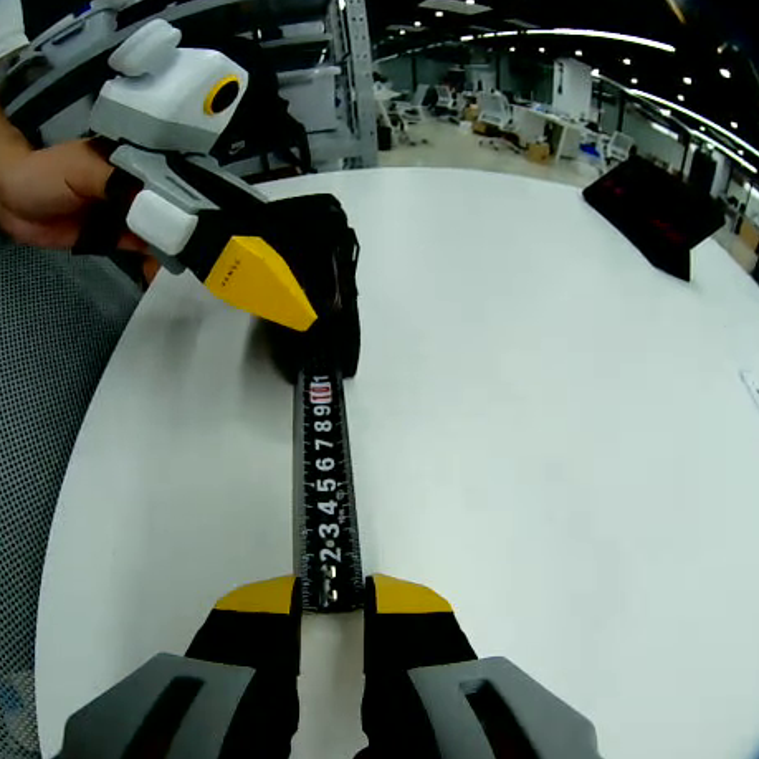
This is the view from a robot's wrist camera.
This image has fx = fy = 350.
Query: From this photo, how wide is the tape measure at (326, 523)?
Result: 0.9 inches.
